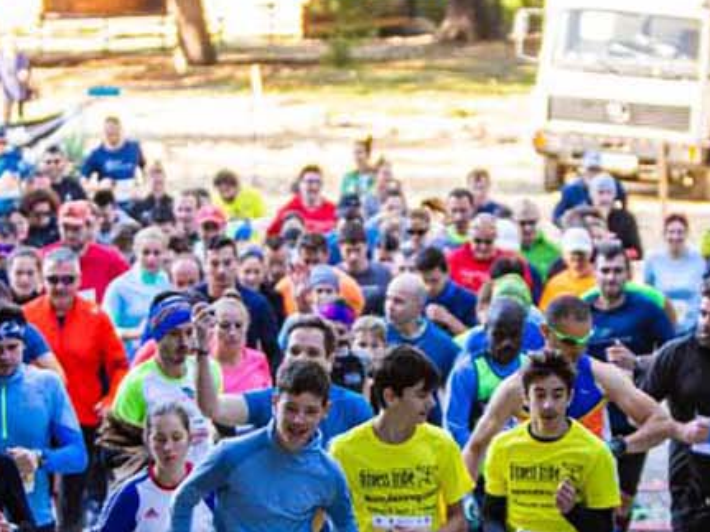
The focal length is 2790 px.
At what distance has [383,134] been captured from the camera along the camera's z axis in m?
45.7

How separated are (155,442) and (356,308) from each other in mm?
5651

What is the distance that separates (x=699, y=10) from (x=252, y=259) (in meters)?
21.9

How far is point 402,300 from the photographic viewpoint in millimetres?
13623

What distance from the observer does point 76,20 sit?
216 feet

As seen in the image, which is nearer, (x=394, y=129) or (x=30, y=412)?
(x=30, y=412)

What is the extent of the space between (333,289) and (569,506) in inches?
217

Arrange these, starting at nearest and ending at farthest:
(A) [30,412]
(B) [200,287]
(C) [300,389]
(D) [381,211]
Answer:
(C) [300,389] < (A) [30,412] < (B) [200,287] < (D) [381,211]

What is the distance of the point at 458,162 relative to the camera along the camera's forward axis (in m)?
42.3

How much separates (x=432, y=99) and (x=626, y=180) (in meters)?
12.0

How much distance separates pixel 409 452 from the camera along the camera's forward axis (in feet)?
31.7

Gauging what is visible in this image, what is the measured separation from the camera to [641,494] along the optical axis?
60.0 ft

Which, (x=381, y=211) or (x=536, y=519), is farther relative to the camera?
(x=381, y=211)

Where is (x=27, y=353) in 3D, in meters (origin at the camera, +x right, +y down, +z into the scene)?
(-1.42, 0.38, 12.11)

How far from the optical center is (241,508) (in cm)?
908

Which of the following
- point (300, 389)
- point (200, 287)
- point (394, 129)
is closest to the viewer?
point (300, 389)

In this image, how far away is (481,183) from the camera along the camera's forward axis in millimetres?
21866

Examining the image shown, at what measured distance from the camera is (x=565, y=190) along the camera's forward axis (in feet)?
78.9

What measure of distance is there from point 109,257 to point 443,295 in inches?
98.0

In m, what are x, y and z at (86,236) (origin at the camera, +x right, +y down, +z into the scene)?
(-1.70, -0.19, 17.64)

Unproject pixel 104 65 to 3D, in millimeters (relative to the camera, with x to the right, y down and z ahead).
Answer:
(-4991, -4005, 55761)

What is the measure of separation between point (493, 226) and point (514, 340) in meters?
6.62
